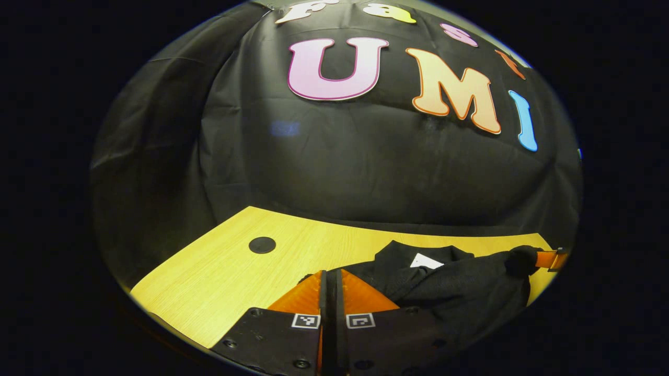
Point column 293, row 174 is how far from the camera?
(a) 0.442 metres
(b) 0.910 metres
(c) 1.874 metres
a

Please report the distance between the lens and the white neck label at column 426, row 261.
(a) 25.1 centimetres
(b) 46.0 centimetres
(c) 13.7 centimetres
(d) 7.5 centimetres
a

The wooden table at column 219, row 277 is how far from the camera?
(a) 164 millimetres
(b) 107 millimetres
a

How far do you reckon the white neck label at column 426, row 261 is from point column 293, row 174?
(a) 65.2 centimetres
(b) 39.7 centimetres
b

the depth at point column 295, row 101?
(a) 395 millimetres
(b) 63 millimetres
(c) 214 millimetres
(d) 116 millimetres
a

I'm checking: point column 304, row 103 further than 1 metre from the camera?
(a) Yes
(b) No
b

